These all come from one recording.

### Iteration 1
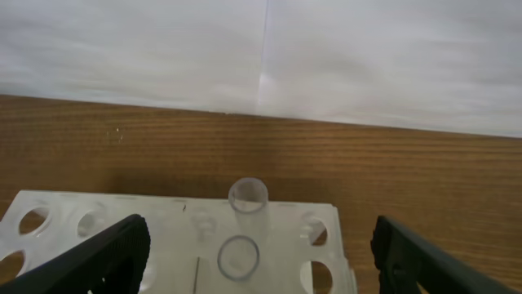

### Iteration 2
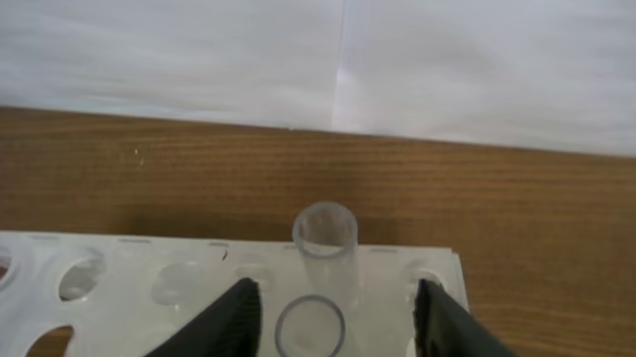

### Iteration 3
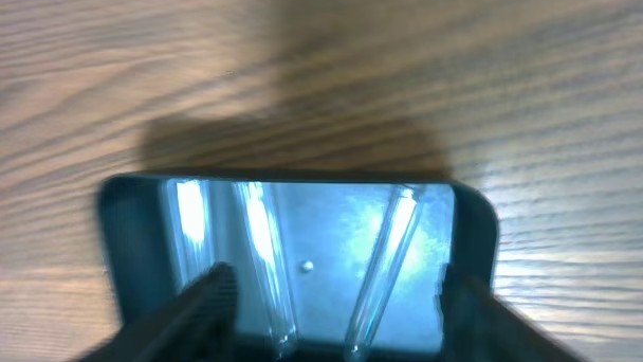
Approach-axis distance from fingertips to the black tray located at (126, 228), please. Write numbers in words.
seventy-one millimetres

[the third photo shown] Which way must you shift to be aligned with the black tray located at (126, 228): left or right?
left

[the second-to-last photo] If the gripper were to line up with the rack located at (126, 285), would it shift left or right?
left

